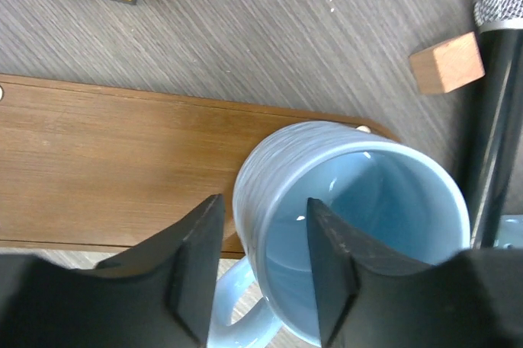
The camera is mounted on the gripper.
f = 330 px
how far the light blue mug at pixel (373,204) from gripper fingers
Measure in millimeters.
83
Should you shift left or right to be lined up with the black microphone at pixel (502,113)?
right
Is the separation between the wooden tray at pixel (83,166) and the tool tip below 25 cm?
yes
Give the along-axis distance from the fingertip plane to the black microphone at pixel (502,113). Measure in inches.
3
